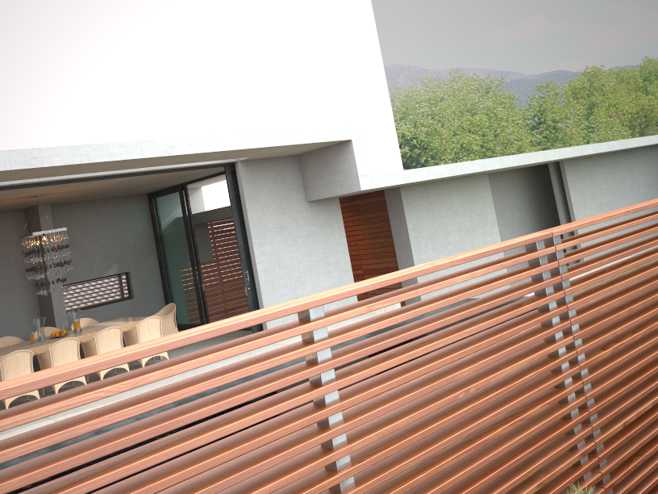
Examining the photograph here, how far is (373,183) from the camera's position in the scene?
42.0 ft

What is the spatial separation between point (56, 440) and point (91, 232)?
14.3m

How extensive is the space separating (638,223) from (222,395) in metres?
3.41

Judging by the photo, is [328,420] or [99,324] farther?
[99,324]

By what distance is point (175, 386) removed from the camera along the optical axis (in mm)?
2574

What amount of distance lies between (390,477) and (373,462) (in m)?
0.12

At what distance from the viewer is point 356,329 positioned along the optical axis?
308cm

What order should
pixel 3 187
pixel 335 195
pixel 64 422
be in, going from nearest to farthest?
pixel 64 422, pixel 3 187, pixel 335 195

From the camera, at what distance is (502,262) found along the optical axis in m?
3.83

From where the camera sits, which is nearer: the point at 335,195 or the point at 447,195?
the point at 335,195

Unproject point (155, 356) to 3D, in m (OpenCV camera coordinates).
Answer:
(-3.22, 2.01, 13.38)

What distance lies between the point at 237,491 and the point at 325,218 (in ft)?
37.3

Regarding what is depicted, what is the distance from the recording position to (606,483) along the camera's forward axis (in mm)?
4322

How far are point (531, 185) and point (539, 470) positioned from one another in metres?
18.7

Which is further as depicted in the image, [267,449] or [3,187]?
[3,187]

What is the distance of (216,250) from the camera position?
18444 millimetres

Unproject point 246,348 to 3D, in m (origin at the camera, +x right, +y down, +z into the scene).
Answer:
(-0.31, 0.37, 2.68)

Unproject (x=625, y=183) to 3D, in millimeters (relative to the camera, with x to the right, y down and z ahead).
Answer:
(9251, -2002, 22631)

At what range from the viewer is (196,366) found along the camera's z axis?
2536 mm

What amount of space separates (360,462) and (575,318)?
6.01 ft

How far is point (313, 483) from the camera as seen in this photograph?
290cm

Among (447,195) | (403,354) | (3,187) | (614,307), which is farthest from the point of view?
(447,195)

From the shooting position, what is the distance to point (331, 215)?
14080 millimetres
